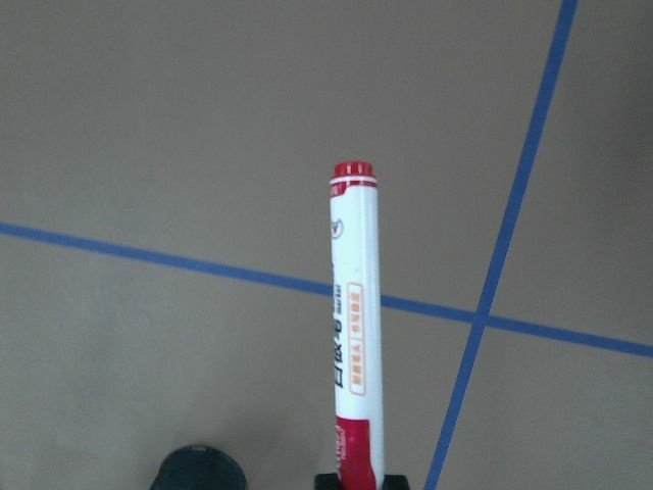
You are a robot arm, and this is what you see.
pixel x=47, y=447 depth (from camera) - 44.1 centimetres
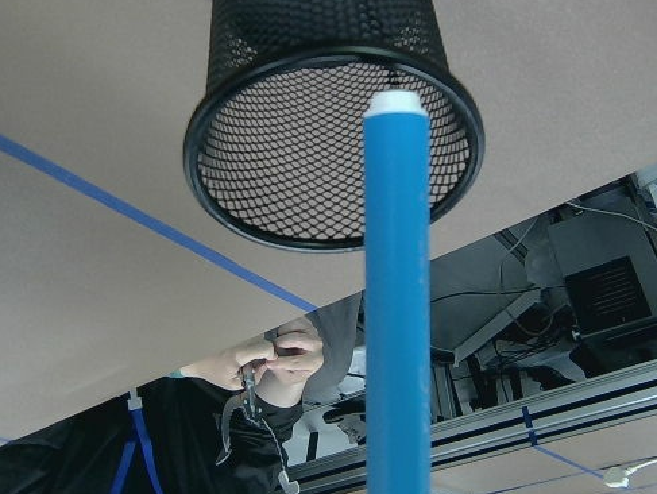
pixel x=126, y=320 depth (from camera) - 45.9 centimetres
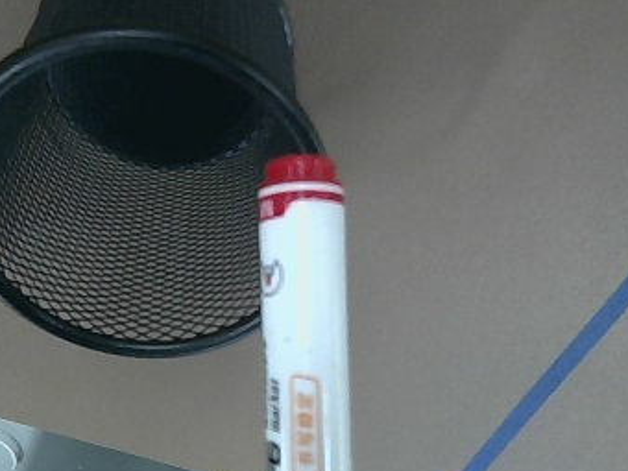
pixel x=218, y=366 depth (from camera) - 35.5 centimetres
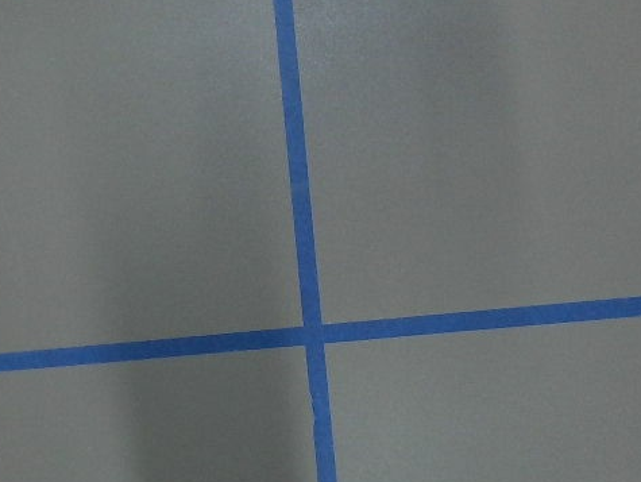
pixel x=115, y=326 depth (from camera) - 34.2 centimetres
